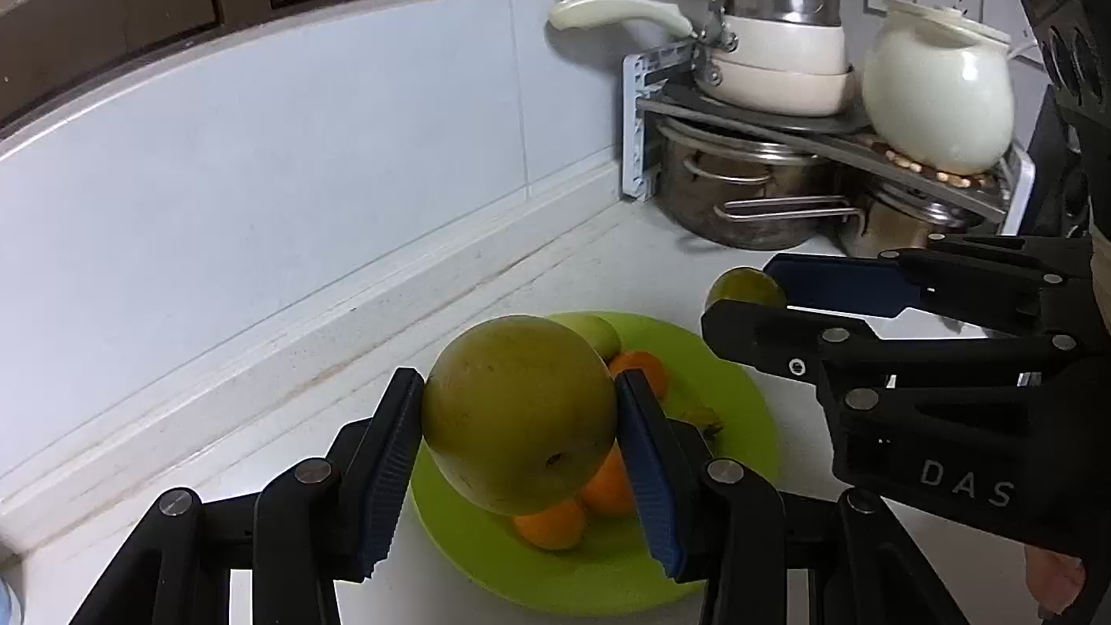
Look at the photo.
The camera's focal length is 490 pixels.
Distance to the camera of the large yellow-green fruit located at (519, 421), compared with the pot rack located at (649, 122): closer.
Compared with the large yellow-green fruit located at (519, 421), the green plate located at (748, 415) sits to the right in the photo.
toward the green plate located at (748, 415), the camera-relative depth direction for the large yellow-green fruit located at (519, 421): farther
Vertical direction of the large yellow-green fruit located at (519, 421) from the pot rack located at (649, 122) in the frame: down
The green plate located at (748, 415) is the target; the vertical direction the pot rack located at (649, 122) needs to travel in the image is down.
